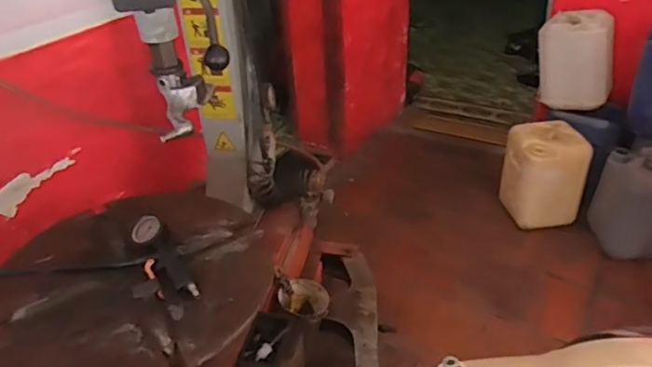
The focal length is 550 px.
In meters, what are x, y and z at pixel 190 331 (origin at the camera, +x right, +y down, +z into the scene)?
(-0.231, 0.252, 0.935)

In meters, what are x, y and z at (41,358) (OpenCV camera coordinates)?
(-0.477, 0.293, 0.918)

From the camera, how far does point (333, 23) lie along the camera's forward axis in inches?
94.43

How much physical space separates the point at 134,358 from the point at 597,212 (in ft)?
6.084

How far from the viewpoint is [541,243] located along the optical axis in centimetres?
221.6

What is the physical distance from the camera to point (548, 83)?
7.769 feet

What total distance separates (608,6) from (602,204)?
0.873 m

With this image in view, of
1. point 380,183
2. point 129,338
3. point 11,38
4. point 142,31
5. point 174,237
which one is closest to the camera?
point 142,31

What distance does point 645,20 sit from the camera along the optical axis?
230.6cm

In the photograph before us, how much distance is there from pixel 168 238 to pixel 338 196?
1.359 m

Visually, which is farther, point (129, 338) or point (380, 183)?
point (380, 183)

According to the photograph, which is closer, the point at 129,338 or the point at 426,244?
the point at 129,338

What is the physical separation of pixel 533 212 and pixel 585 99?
543 millimetres

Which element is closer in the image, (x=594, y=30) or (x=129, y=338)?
(x=129, y=338)

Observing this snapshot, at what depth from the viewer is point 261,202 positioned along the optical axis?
5.004 feet

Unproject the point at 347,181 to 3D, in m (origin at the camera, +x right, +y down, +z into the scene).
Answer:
(0.099, -0.011, 2.470)

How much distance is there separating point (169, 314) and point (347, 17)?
1.802 meters

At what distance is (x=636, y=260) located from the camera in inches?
80.73

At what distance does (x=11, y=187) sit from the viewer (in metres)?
1.297

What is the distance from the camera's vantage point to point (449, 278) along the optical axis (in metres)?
2.153

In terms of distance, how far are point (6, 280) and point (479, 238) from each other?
1749 millimetres

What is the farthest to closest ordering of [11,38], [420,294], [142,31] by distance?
[420,294] → [11,38] → [142,31]

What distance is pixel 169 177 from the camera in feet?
5.918
